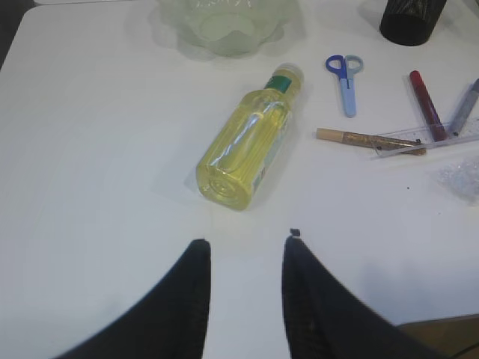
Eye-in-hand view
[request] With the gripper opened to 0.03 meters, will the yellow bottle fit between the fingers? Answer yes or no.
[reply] No.
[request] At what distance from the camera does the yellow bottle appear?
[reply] 0.379 meters.
